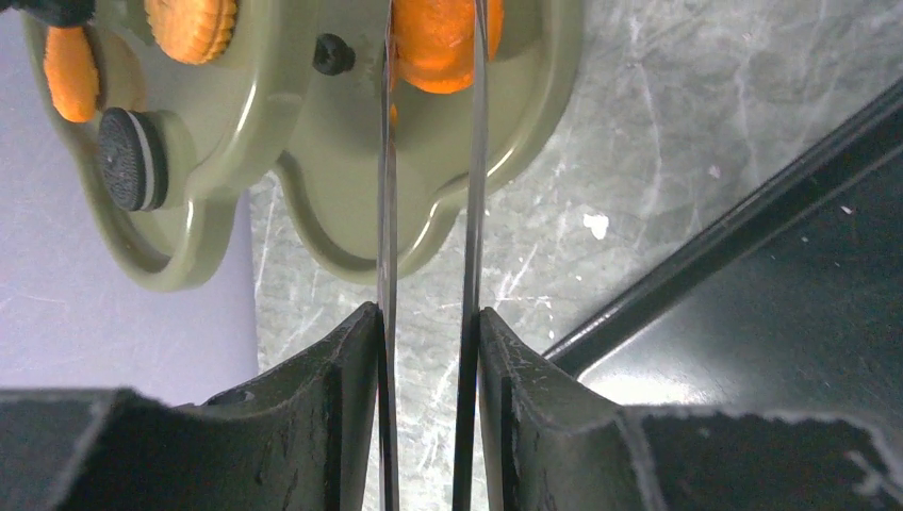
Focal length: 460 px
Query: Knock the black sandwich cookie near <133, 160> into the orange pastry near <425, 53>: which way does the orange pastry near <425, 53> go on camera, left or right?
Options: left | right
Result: right
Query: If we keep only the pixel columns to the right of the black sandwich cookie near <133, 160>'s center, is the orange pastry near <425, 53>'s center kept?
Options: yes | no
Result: yes
